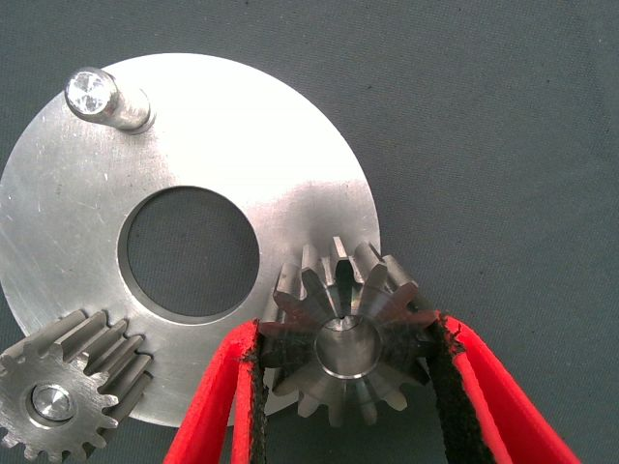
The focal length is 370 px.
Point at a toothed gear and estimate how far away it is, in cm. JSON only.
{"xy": [346, 335], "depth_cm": 8.9}
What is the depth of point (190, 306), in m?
0.144
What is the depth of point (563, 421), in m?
0.157
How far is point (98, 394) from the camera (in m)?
0.114
